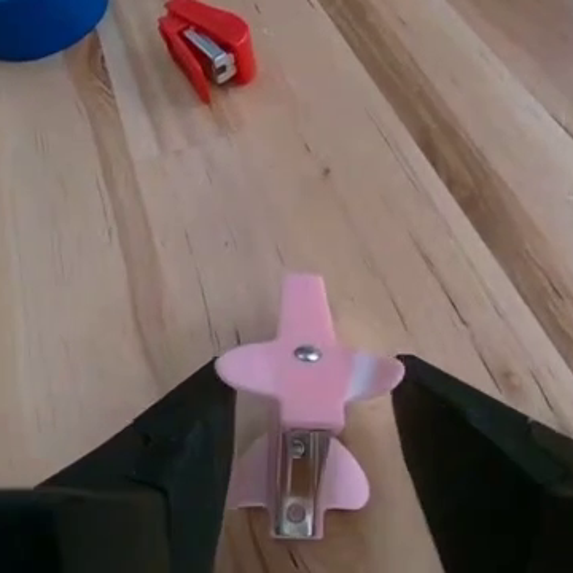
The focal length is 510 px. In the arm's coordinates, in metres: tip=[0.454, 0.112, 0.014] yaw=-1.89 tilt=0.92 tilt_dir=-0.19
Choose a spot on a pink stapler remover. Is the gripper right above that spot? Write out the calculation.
Pink stapler remover: at (303, 417)
Where the gripper would land: (319, 374)
Offset right in the picture ~ -0.002 m
Offset up in the picture ~ -0.017 m
Picture right, in the arm's axes = (cos(yaw), sin(yaw)) = (cos(-1.89), sin(-1.89)) = (-0.314, -0.949)
Picture up, in the arm's axes = (-sin(yaw), cos(yaw)) = (0.949, -0.314)
Move = offset right * picture right + offset up * picture up = -0.002 * (-0.314, -0.949) + (-0.017) * (0.949, -0.314) = (-0.016, 0.007) m
Target = tip + move = (0.454, 0.112) + (-0.016, 0.007) = (0.438, 0.119) m
Length of the move = sqrt((-0.016)**2 + 0.007**2) = 0.017 m
Lined up (within 0.02 m)? 0.017 < 0.02, so yes
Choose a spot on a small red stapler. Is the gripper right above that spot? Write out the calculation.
Small red stapler: at (207, 40)
Where the gripper would land: (319, 374)
Offset right in the picture ~ -0.035 m
Offset up in the picture ~ 0.128 m
Picture right, in the arm's axes = (cos(yaw), sin(yaw)) = (cos(-1.89), sin(-1.89)) = (-0.314, -0.949)
Picture up, in the arm's axes = (-sin(yaw), cos(yaw)) = (0.949, -0.314)
Move = offset right * picture right + offset up * picture up = -0.035 * (-0.314, -0.949) + 0.128 * (0.949, -0.314) = (0.132, -0.007) m
Target = tip + move = (0.454, 0.112) + (0.132, -0.007) = (0.586, 0.105) m
Length of the move = sqrt(0.132**2 + (-0.007)**2) = 0.132 m
Lined up (within 0.02 m)? 0.132 >= 0.02, so no
